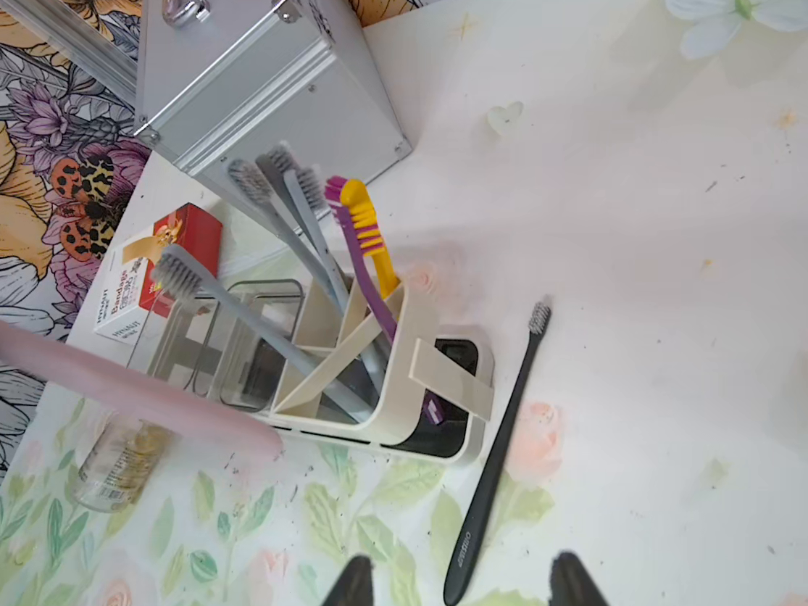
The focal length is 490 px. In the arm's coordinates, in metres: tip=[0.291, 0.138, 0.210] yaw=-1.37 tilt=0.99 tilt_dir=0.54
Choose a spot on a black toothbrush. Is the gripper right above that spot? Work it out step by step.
Black toothbrush: at (480, 509)
Spot straight below the gripper: (639, 558)
Error right in the picture ≈ -0.090 m
Error up in the picture ≈ 0.024 m
Picture right, in the arm's axes = (cos(yaw), sin(yaw)) = (cos(-1.37), sin(-1.37)) = (0.199, -0.980)
Picture up, in the arm's axes = (-sin(yaw), cos(yaw)) = (0.980, 0.199)
Move = error right × picture right + error up × picture up = -0.090 × (0.199, -0.980) + 0.024 × (0.980, 0.199) = (0.006, 0.093) m
New position = tip + move = (0.291, 0.138) + (0.006, 0.093) = (0.297, 0.231) m
Length of the move = √(0.006² + 0.093²) = 0.093 m
Lined up (within 0.02 m)? 0.093 ≥ 0.02, so no
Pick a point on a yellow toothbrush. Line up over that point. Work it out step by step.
Yellow toothbrush: at (359, 205)
Spot straight below the gripper: (639, 558)
Error right in the picture ≈ -0.063 m
Error up in the picture ≈ 0.121 m
Picture right, in the arm's axes = (cos(yaw), sin(yaw)) = (cos(-1.37), sin(-1.37)) = (0.199, -0.980)
Picture up, in the arm's axes = (-sin(yaw), cos(yaw)) = (0.980, 0.199)
Move = error right × picture right + error up × picture up = -0.063 × (0.199, -0.980) + 0.121 × (0.980, 0.199) = (0.106, 0.086) m
New position = tip + move = (0.291, 0.138) + (0.106, 0.086) = (0.397, 0.224) m
Length of the move = √(0.106² + 0.086²) = 0.136 m
Lined up before the move (within 0.02 m)? 0.136 ≥ 0.02, so no
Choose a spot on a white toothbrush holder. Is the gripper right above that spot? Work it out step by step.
White toothbrush holder: at (301, 389)
Spot straight below the gripper: (639, 558)
Error right in the picture ≈ -0.145 m
Error up in the picture ≈ 0.075 m
Picture right, in the arm's axes = (cos(yaw), sin(yaw)) = (cos(-1.37), sin(-1.37)) = (0.199, -0.980)
Picture up, in the arm's axes = (-sin(yaw), cos(yaw)) = (0.980, 0.199)
Move = error right × picture right + error up × picture up = -0.145 × (0.199, -0.980) + 0.075 × (0.980, 0.199) = (0.045, 0.157) m
New position = tip + move = (0.291, 0.138) + (0.045, 0.157) = (0.336, 0.295) m
Length of the move = √(0.045² + 0.157²) = 0.163 m
Lined up (within 0.02 m)? 0.163 ≥ 0.02, so no
